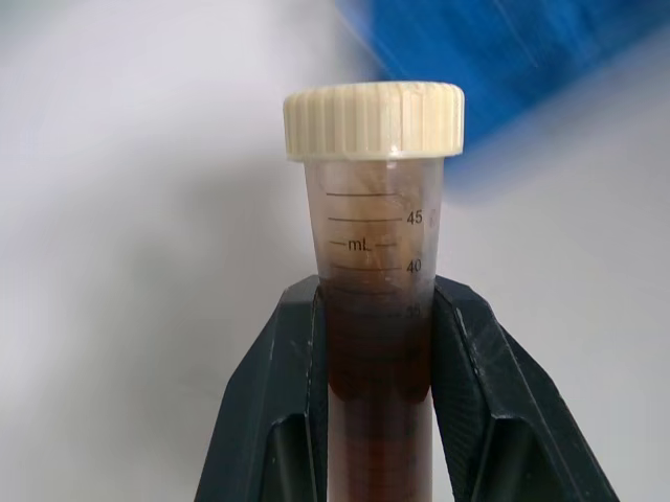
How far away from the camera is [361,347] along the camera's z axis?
0.082 metres

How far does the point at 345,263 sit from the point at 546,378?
1.50 inches

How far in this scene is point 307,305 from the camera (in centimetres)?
7.8

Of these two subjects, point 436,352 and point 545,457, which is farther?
point 436,352

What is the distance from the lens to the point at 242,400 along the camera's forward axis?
2.45 inches

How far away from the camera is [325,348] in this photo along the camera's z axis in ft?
0.252

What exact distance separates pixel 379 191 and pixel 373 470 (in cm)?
6.0

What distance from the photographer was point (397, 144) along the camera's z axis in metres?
0.068

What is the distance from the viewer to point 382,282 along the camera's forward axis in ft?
0.253

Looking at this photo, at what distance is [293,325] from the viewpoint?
7.2 cm

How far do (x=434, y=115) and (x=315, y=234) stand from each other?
3.2cm

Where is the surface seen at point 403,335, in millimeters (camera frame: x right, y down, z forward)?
(13, 16, 81)

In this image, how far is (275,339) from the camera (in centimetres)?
6.9

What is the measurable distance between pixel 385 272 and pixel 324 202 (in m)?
0.017

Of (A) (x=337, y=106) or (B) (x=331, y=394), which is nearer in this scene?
(A) (x=337, y=106)

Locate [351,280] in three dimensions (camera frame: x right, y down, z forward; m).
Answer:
(0.003, 0.005, 0.079)

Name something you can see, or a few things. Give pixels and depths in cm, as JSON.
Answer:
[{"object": "cream cap", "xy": [374, 119], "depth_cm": 6.7}]
